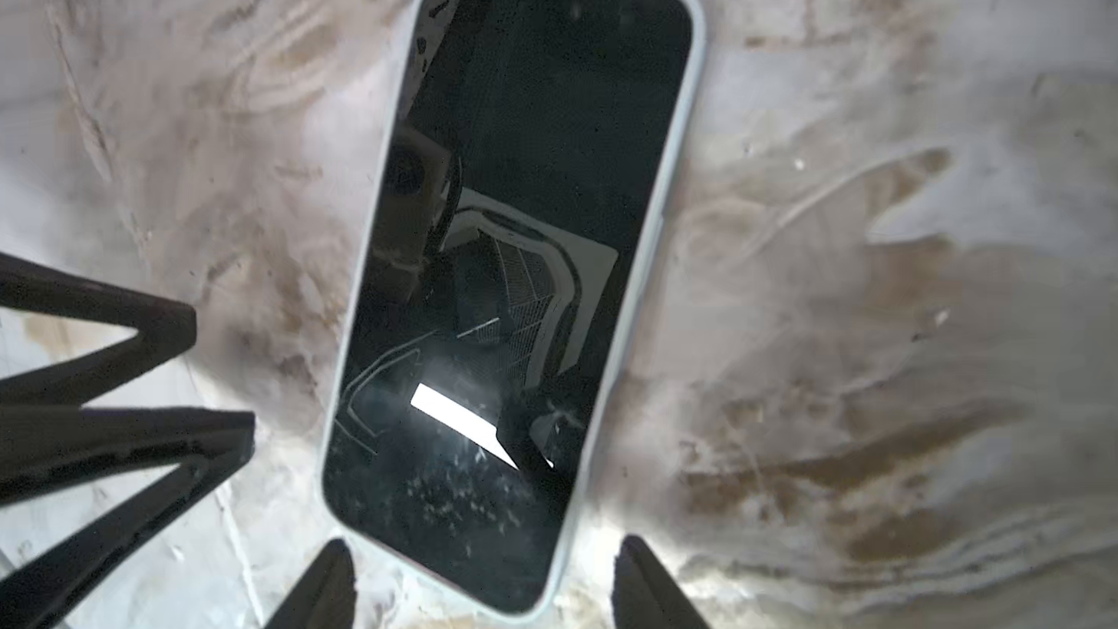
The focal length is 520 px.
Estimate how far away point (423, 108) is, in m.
0.14
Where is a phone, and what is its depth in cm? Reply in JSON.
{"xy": [554, 55], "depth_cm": 12.9}
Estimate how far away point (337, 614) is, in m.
0.08
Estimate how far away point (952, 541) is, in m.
0.11
